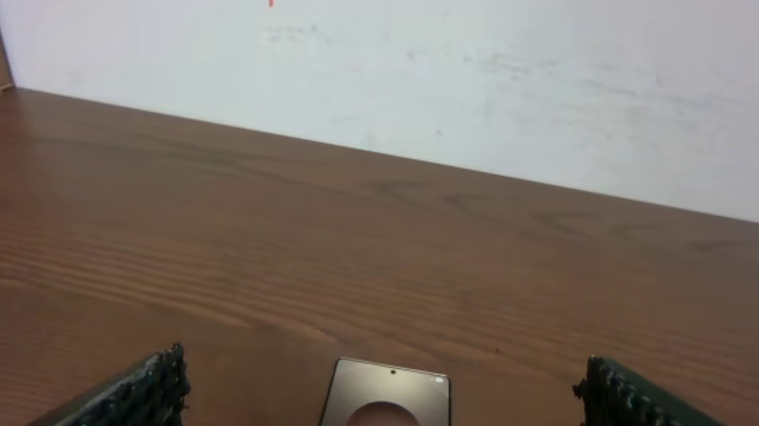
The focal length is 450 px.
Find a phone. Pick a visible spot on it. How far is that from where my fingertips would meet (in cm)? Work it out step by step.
Where the fingertips would meet: at (389, 380), depth ≈ 9.5 cm
Phone: at (387, 414), depth ≈ 28.0 cm
Ahead = object depth − fingertip depth = 28.0 − 9.5 = 18.5 cm
Right of the fingertips ≈ -0.4 cm
Down from the fingertips ≈ 8.7 cm
Straight-line distance = √(ahead² + right² + down²) = √(18.5² + (-0.4)² + 8.7²) = 20.4 cm
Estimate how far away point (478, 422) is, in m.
0.29
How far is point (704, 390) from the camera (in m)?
0.34
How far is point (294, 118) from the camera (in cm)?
60.8
